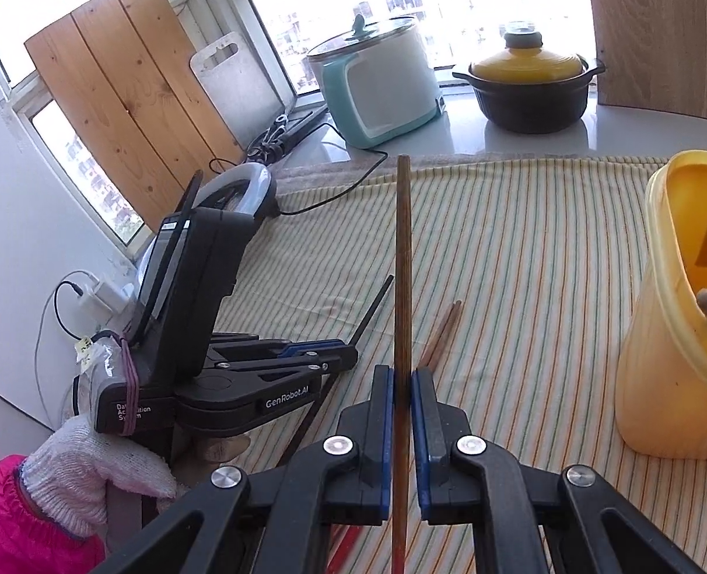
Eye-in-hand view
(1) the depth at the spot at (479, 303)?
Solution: 0.258 m
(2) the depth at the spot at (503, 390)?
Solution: 0.210 m
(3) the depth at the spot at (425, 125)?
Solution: 0.472 m
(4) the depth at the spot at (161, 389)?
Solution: 0.136 m
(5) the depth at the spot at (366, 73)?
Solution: 0.390 m
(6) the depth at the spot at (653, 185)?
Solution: 0.099 m
